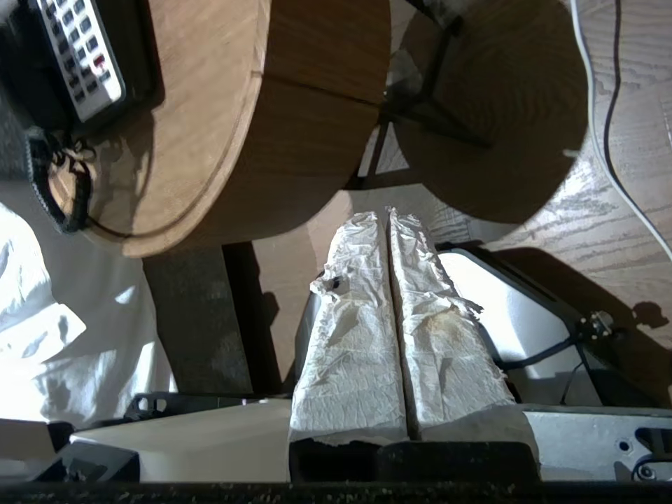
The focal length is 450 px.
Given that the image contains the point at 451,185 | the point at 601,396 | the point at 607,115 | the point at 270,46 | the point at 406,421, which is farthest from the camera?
the point at 451,185

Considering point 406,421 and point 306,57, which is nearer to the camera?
point 406,421

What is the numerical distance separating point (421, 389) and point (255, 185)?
1.013 ft

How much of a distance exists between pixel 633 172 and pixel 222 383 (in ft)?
2.973

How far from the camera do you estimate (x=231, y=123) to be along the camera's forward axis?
32.2cm

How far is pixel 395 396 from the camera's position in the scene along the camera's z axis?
0.068 metres

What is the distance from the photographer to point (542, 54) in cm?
75.1

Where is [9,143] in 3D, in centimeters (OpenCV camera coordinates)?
(-53.6, -17.9, 74.1)

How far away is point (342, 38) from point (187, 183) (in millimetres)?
166

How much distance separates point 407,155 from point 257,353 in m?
0.597

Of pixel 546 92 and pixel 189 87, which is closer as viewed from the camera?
pixel 189 87

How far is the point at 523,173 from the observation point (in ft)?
2.627

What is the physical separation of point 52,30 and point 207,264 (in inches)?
27.37

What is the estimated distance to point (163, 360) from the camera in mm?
897

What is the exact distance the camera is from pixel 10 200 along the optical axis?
2.459ft

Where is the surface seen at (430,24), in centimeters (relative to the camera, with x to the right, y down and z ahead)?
(18.5, -44.5, 87.3)

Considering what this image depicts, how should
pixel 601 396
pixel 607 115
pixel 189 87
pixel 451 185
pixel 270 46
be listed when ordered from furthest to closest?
pixel 451 185 > pixel 607 115 > pixel 601 396 > pixel 189 87 > pixel 270 46

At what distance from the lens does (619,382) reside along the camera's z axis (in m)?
0.545

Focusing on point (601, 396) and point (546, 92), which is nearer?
point (601, 396)

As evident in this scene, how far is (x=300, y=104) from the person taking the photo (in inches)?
13.18

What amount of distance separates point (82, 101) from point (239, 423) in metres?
0.303

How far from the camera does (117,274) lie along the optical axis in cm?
86.2

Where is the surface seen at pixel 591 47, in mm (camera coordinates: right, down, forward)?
(407, -326, 703)
